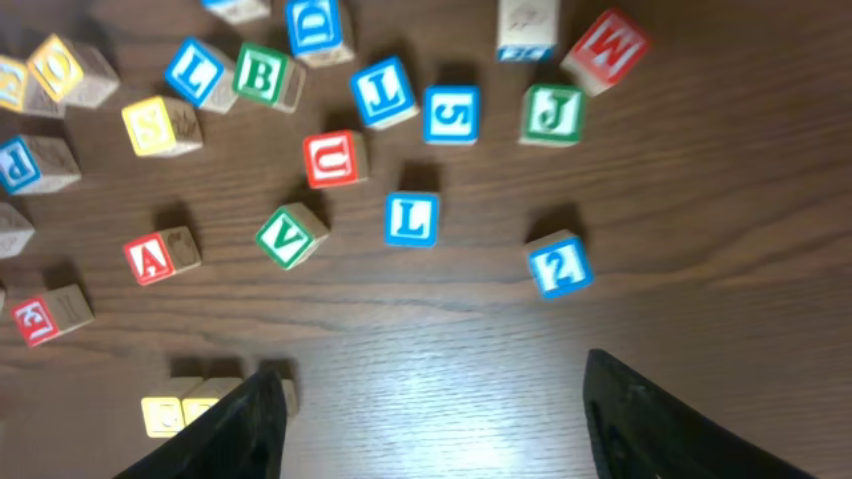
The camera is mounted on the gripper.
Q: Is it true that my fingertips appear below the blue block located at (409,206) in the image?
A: Yep.
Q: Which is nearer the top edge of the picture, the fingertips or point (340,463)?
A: The fingertips.
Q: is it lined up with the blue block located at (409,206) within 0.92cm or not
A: Nope.
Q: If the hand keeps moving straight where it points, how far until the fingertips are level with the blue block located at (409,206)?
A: 16.8cm.
